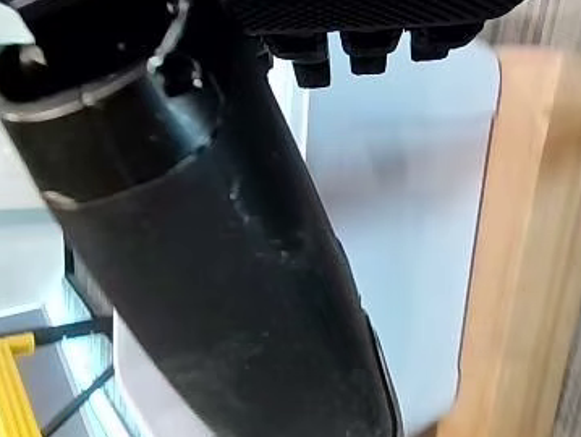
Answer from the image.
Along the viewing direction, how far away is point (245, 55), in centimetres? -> 6.5
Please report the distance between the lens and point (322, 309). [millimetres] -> 80
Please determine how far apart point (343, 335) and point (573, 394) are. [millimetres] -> 727
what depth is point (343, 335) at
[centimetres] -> 8.4
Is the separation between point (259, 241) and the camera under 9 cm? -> yes
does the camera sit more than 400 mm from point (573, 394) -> yes
